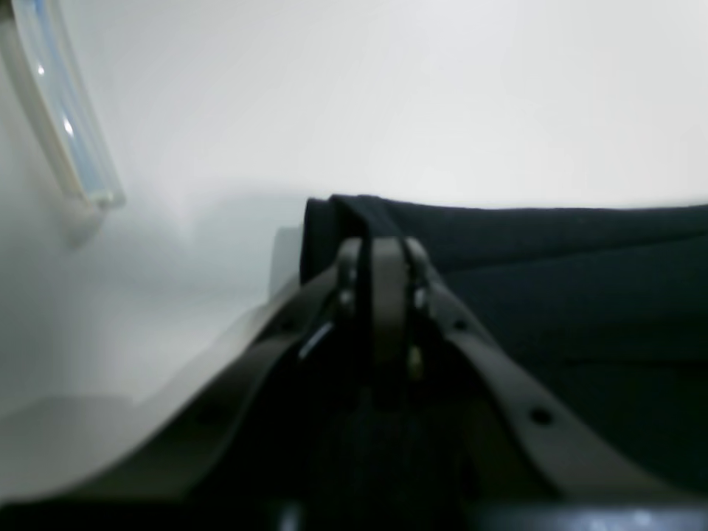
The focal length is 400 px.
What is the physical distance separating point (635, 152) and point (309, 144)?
0.594ft

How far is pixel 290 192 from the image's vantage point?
0.19m

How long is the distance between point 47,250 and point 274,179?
0.10 meters

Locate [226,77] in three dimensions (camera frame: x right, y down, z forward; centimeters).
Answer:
(-5.9, -8.7, 19.0)

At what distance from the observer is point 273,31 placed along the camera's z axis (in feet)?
0.64

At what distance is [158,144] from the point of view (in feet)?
0.60

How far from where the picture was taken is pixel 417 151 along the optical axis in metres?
0.20

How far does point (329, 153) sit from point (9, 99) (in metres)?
0.14

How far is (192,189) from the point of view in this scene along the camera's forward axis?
0.605ft

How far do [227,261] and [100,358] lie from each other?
0.07 meters

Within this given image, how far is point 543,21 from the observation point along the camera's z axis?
0.22 m

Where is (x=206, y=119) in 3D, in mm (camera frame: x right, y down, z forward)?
(-67, -67, 187)

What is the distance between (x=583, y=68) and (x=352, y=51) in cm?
12.9

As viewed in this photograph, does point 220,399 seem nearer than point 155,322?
Yes

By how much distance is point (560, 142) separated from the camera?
0.21m

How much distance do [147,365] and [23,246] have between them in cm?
7.0

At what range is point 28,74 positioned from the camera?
177mm

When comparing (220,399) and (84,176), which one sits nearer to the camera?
(220,399)

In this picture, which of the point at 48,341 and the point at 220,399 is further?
the point at 48,341

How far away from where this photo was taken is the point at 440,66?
0.21 meters

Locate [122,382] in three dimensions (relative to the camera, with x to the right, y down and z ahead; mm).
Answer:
(-100, 51, 178)
